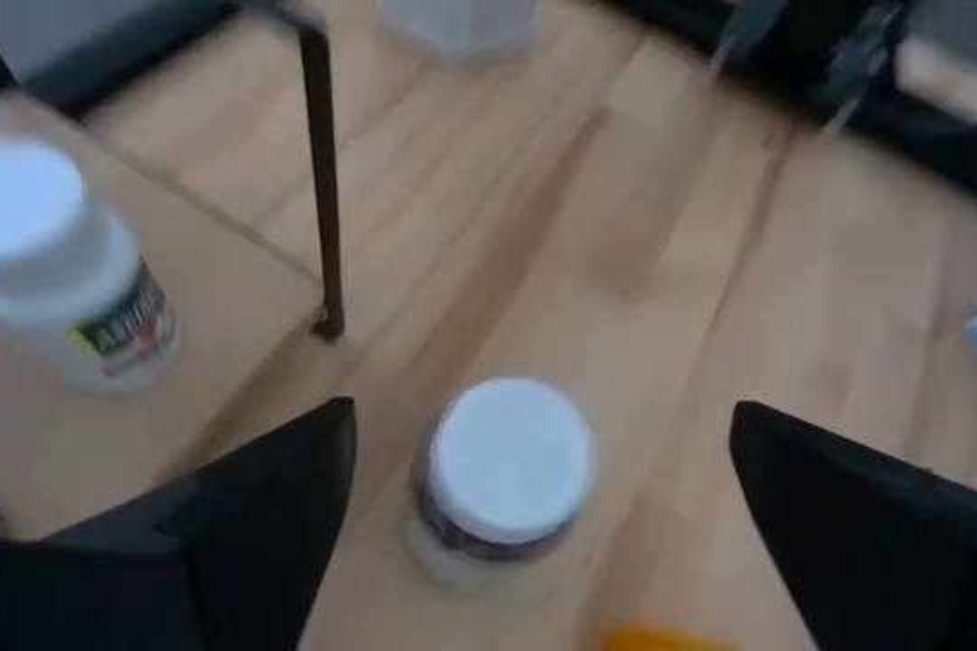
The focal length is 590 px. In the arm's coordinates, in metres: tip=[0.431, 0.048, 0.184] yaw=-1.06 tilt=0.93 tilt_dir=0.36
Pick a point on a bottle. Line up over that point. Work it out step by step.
Bottle: at (503, 474)
Going straight down, the gripper lands at: (486, 535)
Gap right in the picture ~ 0.003 m
Gap up in the picture ~ 0.016 m
Picture right, in the arm's axes = (cos(yaw), sin(yaw)) = (cos(-1.06), sin(-1.06)) = (0.489, -0.872)
Picture up, in the arm's axes = (-sin(yaw), cos(yaw)) = (0.872, 0.489)
Move = gap right * picture right + gap up * picture up = 0.003 * (0.489, -0.872) + 0.016 * (0.872, 0.489) = (0.015, 0.005) m
Goal = tip + move = (0.431, 0.048) + (0.015, 0.005) = (0.446, 0.053) m
Length of the move = sqrt(0.015**2 + 0.005**2) = 0.016 m
Lined up before moving (within 0.02 m)? 0.016 < 0.02, so yes
